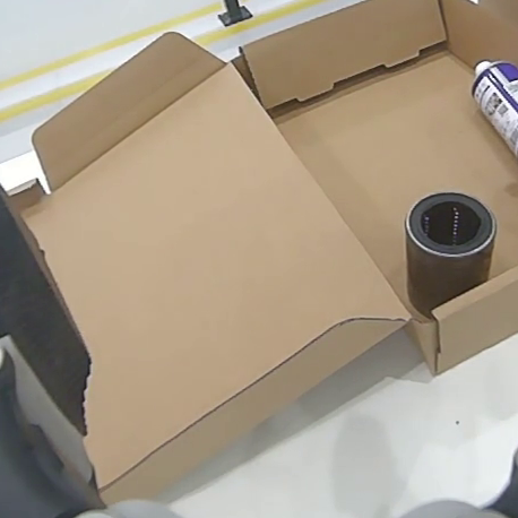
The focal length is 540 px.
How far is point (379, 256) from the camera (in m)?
0.391
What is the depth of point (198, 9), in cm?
248.3
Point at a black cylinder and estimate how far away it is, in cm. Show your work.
Location: (452, 248)
Edge pixels: (405, 255), (492, 255)
Apparent size = 492 - 405 = 87 px
Physical size: about 4.8 cm
Distance from the camera = focal length * physical size / apparent size = 540 * 4.8 / 87 = 29.8 cm
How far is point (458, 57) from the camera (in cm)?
53.7
